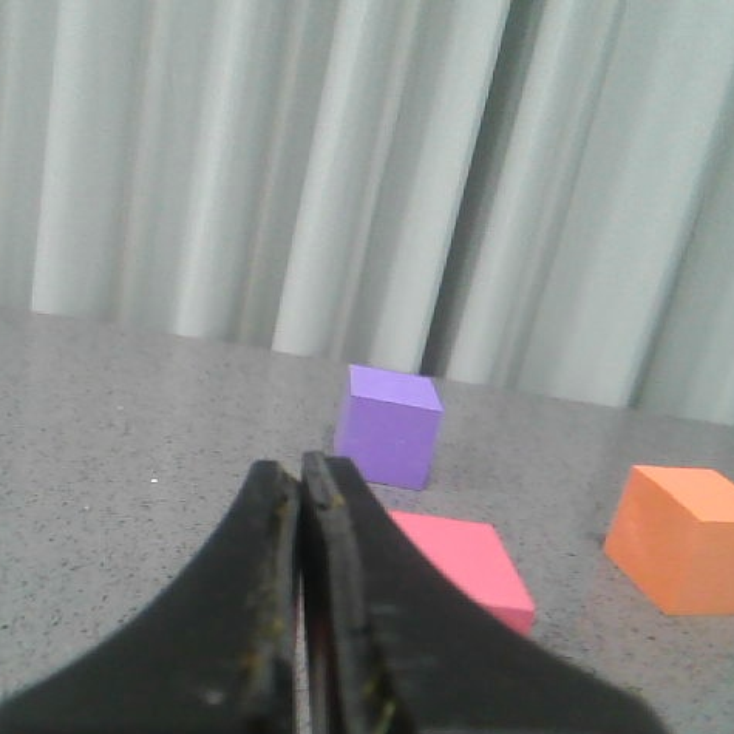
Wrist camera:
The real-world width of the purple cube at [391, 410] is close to 6 cm.
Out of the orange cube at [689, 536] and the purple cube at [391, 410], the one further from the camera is the purple cube.
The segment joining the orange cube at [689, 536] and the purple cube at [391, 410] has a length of 18 cm.
